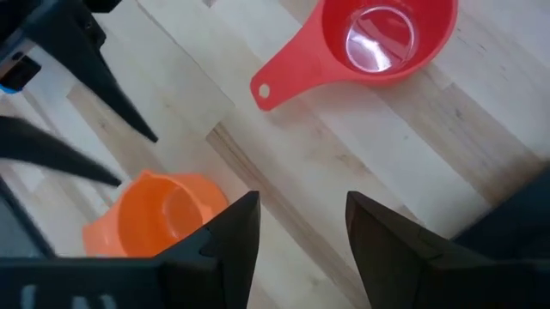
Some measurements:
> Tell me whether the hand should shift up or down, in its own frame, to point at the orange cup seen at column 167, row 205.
down
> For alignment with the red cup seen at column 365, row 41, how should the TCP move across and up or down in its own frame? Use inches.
2.2 inches right and 2.5 inches up
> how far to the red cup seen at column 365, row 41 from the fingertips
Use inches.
6.3 inches
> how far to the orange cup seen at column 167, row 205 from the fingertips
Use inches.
7.8 inches
